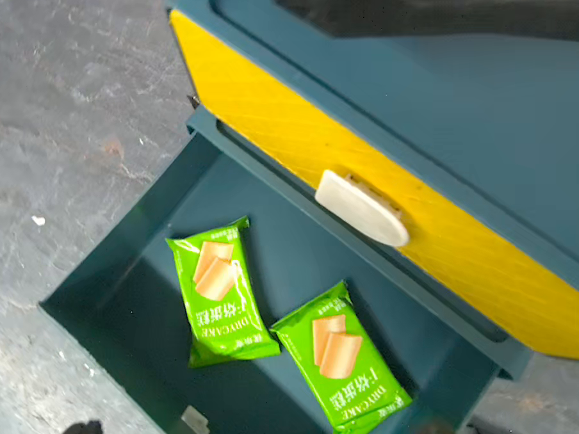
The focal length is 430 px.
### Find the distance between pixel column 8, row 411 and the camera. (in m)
About 0.315 m

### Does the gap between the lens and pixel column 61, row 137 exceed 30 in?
No

